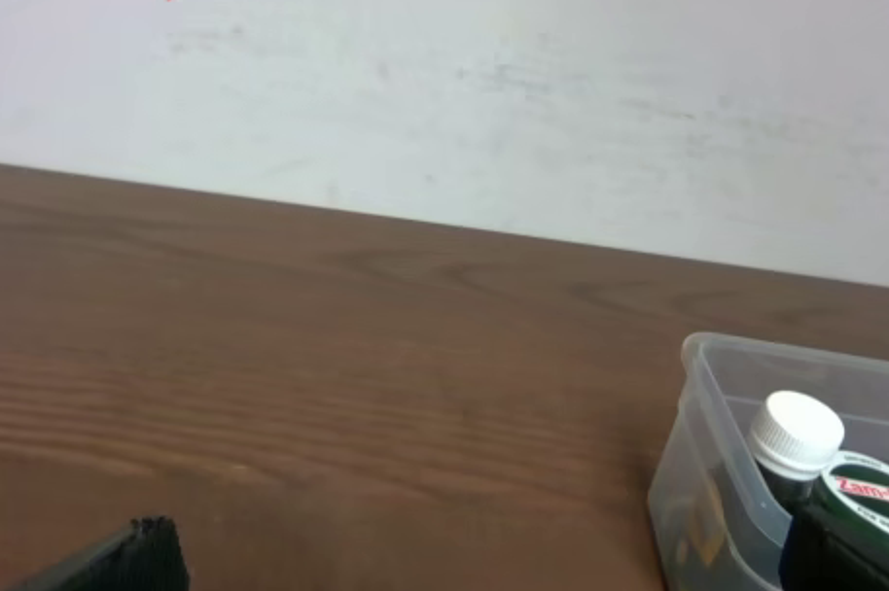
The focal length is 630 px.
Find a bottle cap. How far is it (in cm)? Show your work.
Location: (798, 426)
Endpoints: (774, 471), (816, 400)
Span in the image = √((816 − 774)² + (471 − 400)²) = 82 px
Actual span ≈ 3.3 cm
Distance from the camera = focal length × actual span ÷ span in the image = 630 × 3.3 ÷ 82 = 25.4 cm
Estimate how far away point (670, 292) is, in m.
0.578
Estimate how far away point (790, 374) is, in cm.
31.1
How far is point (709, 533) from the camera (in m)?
0.259
